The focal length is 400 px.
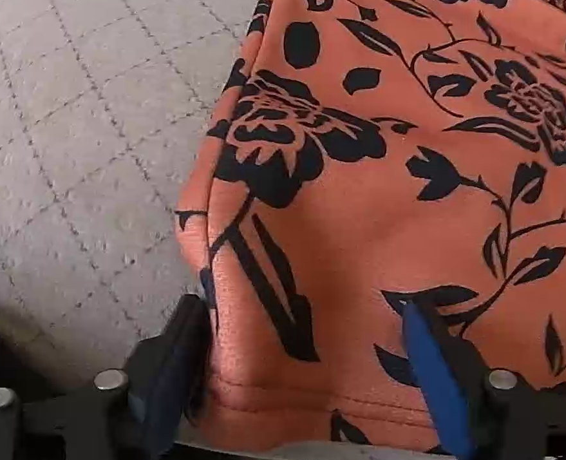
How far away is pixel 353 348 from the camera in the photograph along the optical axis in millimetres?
108

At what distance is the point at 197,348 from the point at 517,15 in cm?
26.0

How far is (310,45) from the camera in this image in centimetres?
16.1

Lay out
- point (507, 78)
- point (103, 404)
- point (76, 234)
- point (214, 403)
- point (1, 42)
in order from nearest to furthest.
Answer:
point (103, 404) < point (214, 403) < point (76, 234) < point (1, 42) < point (507, 78)

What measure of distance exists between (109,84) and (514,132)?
0.587 ft

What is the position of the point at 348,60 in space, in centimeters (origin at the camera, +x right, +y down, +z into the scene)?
(2.8, -7.4, 16.1)

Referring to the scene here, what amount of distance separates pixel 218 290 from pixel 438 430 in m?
0.065

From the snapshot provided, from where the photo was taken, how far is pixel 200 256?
110 mm

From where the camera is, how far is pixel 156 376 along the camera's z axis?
0.079m

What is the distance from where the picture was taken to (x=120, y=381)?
2.96 inches

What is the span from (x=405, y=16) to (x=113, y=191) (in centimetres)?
16.8

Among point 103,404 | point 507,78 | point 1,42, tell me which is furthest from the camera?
point 507,78

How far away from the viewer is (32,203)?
0.404 ft

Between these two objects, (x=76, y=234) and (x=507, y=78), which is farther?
(x=507, y=78)

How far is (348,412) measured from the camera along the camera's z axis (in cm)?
10.5

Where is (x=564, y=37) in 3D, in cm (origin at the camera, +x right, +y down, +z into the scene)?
(19.2, -12.9, 19.7)

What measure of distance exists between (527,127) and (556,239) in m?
0.059

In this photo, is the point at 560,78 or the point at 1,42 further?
the point at 560,78

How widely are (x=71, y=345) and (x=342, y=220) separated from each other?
0.313ft

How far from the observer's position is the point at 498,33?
194 millimetres

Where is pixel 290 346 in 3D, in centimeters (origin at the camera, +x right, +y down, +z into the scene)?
(0.2, 3.1, 10.3)

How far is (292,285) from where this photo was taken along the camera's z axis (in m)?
0.108
